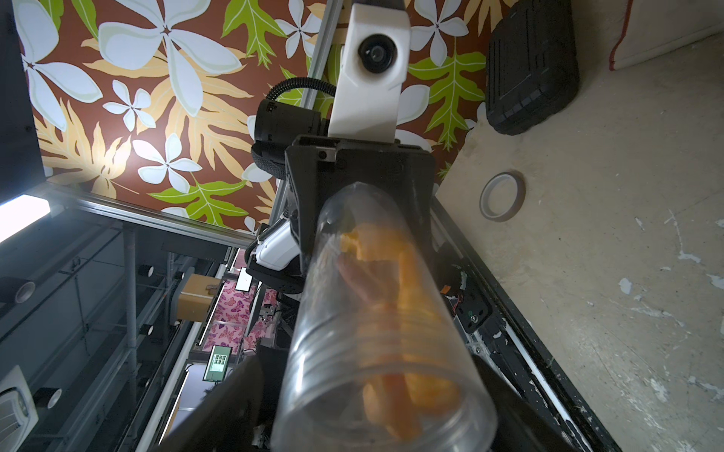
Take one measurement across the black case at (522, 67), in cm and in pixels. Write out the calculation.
True size ≈ 16.4 cm
Endpoints: (487, 67), (577, 67)
Size in the image = 577 - 487 = 90 px
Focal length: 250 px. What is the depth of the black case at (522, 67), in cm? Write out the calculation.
Depth = focal length × true size / size in the image = 250 × 16.4 / 90 = 45.6 cm
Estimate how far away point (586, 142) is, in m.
0.384
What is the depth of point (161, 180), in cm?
64.6
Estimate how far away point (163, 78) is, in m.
0.539
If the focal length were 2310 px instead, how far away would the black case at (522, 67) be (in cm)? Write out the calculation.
Depth = focal length × true size / size in the image = 2310 × 16.4 / 90 = 420.9 cm
